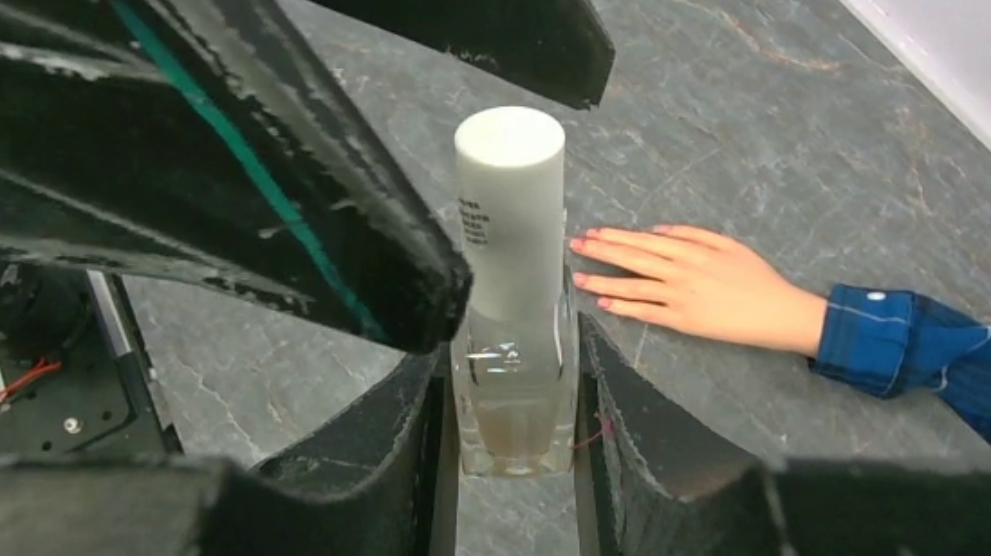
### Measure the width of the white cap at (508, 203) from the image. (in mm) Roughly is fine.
14 millimetres

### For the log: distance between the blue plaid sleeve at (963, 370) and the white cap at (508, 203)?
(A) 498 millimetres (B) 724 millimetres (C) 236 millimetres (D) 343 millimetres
(A)

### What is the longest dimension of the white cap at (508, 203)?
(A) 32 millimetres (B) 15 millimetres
(A)

